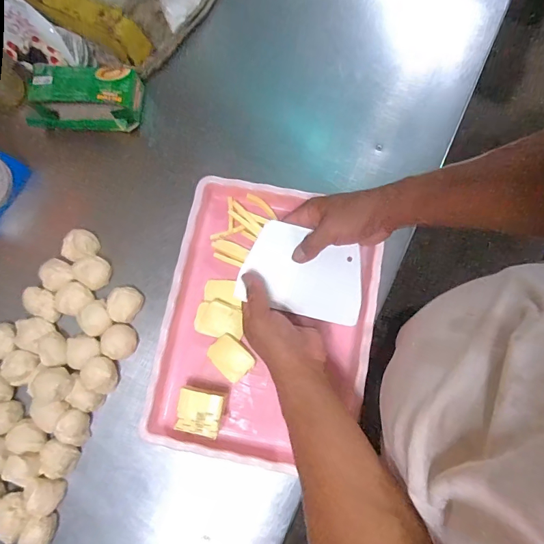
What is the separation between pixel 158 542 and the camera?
487 millimetres

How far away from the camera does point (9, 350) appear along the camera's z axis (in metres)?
0.514

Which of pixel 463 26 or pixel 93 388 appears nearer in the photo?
pixel 93 388

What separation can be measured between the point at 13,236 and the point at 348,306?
51.5cm

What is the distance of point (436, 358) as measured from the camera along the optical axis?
12.66 inches

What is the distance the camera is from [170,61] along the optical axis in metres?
0.643

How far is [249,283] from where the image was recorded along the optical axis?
43.3 centimetres

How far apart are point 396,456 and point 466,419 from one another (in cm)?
9.8

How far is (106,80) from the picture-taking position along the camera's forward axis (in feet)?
1.869

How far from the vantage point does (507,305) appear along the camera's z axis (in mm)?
292

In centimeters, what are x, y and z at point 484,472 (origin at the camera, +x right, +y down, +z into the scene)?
(12.1, 11.4, 21.8)

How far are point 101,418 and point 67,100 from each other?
1.541ft

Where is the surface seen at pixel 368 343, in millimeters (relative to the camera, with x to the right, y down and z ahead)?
(127, 94, 502)

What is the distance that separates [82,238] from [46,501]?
1.129 feet

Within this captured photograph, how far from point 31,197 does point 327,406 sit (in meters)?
0.540

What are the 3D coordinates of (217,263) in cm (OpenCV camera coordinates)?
(-7.9, -1.2, 55.6)

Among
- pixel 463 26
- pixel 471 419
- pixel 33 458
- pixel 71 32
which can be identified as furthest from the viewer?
pixel 463 26

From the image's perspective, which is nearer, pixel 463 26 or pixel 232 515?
pixel 232 515

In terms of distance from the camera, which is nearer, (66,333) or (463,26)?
(66,333)

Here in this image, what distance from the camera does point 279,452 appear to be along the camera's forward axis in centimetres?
50.4

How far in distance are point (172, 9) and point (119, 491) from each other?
735mm

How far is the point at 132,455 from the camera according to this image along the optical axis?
512mm

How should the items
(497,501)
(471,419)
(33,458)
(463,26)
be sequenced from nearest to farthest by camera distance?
(497,501) → (471,419) → (33,458) → (463,26)
